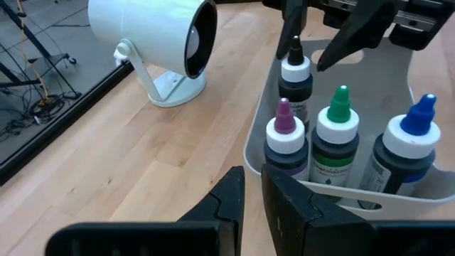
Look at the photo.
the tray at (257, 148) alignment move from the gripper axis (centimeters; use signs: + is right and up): [1.4, -2.9]
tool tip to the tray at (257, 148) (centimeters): 9.4
